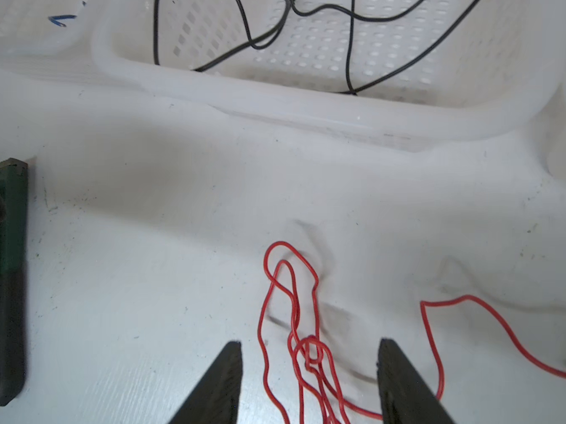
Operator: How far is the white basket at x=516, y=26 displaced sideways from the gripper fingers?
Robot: Just about 0.102 m right.
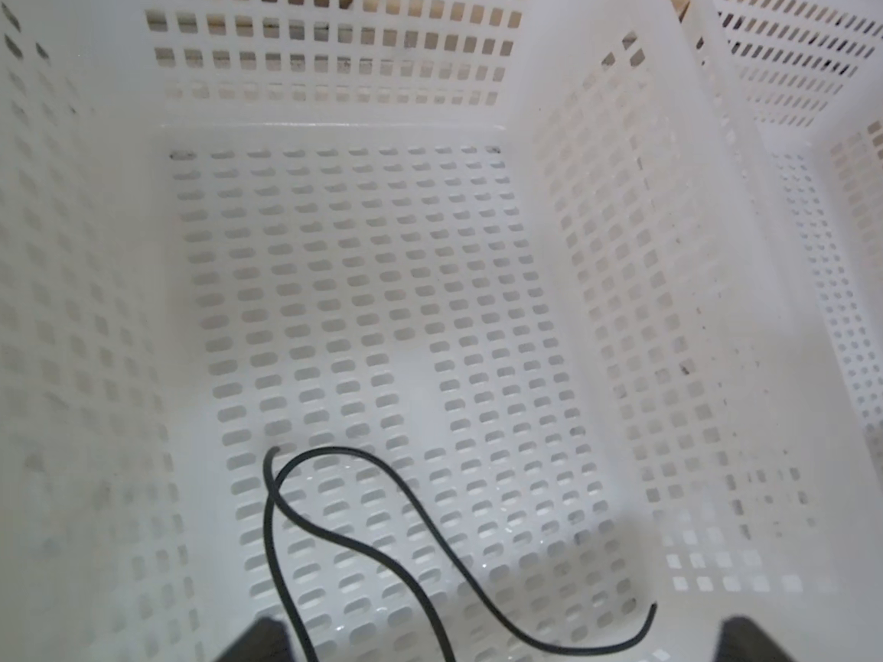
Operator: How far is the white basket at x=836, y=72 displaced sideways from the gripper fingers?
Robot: Just about 0.247 m right.
